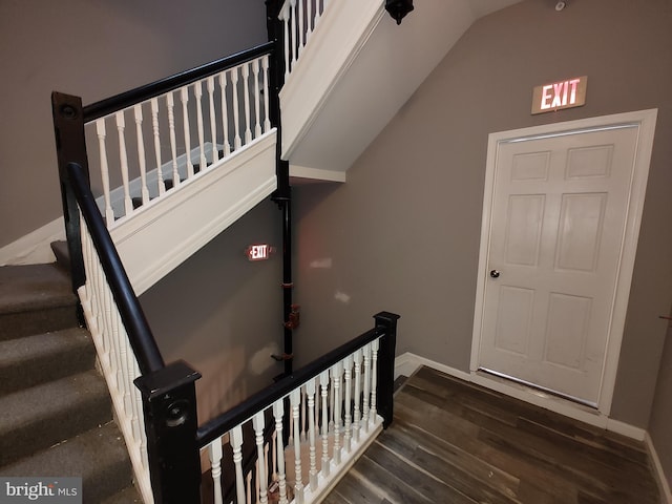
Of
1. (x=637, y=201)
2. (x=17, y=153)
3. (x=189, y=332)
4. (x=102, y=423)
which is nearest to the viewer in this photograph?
(x=102, y=423)

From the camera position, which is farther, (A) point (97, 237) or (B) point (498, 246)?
(B) point (498, 246)

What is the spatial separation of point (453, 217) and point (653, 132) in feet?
3.82

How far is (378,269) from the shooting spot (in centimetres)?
280

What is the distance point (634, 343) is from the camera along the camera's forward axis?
1.70 m

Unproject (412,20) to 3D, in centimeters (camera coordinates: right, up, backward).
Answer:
(49, 150, -182)

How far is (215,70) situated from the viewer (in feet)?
5.80

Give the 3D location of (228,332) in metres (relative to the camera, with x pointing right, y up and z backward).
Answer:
(-1.19, -0.88, -3.09)

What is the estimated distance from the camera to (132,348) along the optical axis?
844 millimetres

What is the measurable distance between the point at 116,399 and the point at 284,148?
1.84 m

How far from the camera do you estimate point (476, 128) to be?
2.14 metres

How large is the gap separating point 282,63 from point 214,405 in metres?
3.35

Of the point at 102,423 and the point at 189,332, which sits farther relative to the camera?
the point at 189,332

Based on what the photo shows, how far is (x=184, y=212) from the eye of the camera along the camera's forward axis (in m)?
1.77

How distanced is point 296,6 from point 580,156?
2.30 meters

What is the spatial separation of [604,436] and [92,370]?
9.63 ft

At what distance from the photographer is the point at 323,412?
155 cm

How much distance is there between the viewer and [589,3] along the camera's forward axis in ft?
5.56

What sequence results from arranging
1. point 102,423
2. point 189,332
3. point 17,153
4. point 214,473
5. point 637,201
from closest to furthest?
point 214,473
point 102,423
point 637,201
point 17,153
point 189,332

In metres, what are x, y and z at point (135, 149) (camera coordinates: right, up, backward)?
(-1.70, 0.87, -2.38)

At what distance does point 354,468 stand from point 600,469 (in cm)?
133

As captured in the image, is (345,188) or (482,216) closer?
(482,216)

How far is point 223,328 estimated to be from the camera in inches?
120
